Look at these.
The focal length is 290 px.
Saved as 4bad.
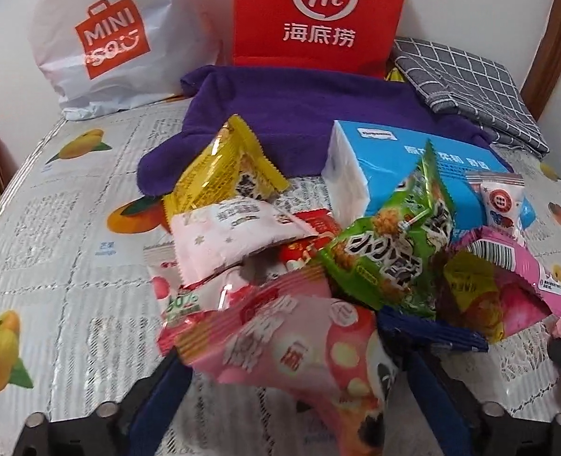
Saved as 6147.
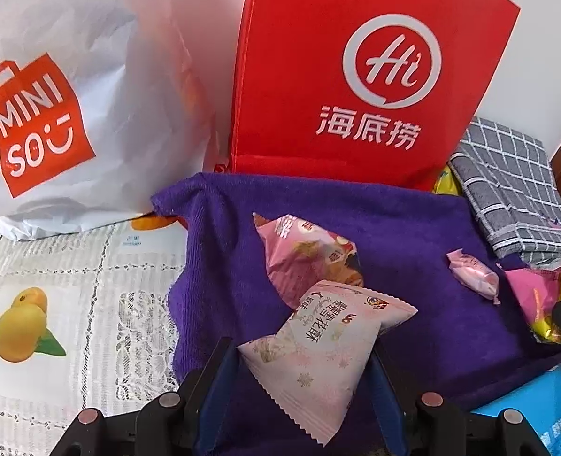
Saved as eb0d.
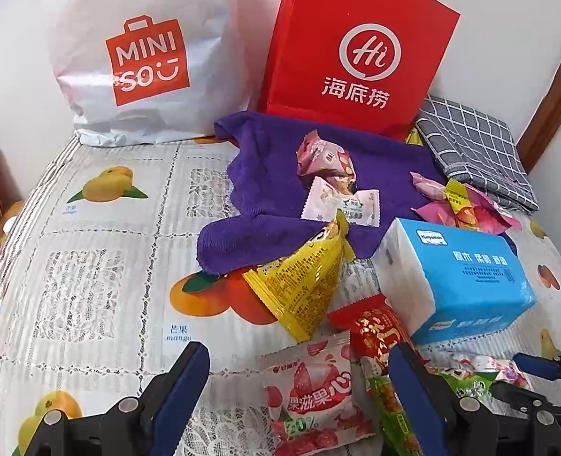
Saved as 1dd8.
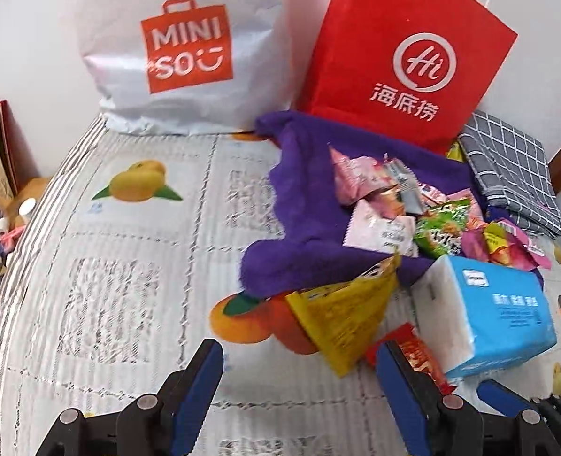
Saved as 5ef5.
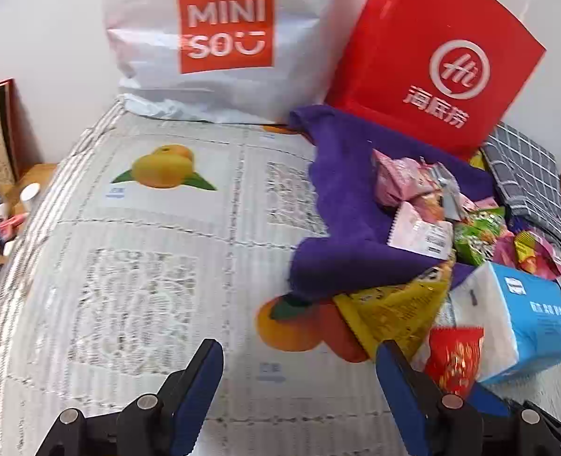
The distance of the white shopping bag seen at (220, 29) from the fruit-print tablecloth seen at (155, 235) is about 19.8 cm.
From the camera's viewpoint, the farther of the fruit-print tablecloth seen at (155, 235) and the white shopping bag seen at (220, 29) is the white shopping bag.
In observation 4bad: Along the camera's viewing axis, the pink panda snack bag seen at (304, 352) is 8.1 cm out.
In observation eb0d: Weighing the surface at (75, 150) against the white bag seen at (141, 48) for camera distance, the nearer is the white bag seen at (141, 48).
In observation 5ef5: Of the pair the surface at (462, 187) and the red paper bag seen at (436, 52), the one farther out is the surface at (462, 187).
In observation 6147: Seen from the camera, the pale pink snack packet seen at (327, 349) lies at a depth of 9.9 cm.
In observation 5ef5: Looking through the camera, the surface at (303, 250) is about 18.5 cm away.
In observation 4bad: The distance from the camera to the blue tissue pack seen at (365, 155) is 16.6 cm.
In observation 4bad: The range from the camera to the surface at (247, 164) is 18.3 cm.
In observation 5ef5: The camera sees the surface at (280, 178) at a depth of 26.3 cm.
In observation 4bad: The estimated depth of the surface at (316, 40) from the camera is 33.5 cm.
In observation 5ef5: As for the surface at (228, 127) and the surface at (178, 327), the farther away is the surface at (228, 127).
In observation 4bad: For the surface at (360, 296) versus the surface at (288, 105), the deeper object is the surface at (288, 105).
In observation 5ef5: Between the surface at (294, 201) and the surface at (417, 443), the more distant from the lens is the surface at (294, 201).
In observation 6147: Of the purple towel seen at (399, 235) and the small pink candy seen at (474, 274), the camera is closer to the small pink candy.
